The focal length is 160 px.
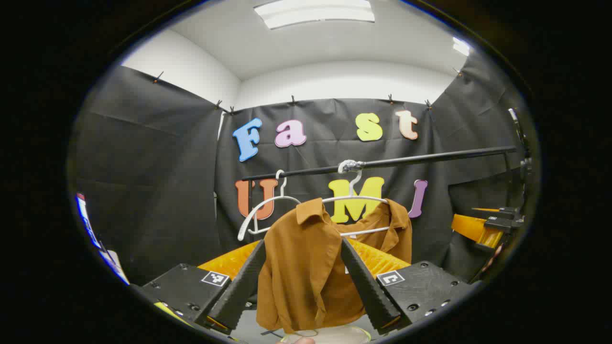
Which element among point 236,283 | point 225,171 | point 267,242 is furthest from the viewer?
point 225,171

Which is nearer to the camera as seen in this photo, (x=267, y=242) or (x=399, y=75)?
(x=267, y=242)

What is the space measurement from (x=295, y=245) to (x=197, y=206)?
0.849 m

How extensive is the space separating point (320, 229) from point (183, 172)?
95.2 centimetres

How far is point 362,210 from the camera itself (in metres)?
0.769

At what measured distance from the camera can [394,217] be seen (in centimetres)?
28.3

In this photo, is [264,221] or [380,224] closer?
[380,224]

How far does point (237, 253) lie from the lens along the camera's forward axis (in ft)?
0.350

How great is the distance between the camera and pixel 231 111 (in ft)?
3.703

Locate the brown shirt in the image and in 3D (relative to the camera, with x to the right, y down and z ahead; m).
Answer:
(306, 267), at (0.002, 0.213, 0.258)

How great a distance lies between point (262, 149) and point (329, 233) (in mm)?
868

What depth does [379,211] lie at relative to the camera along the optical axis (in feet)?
1.038

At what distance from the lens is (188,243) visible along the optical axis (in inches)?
25.35

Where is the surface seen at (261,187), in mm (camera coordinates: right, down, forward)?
(-272, 83, 919)

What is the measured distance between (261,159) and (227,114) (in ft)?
2.089

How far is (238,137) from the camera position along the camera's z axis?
3.419 ft

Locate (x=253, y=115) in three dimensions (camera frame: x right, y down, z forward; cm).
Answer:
(-40.6, -53.2, 107.6)

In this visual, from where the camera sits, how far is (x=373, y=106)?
86.2 cm
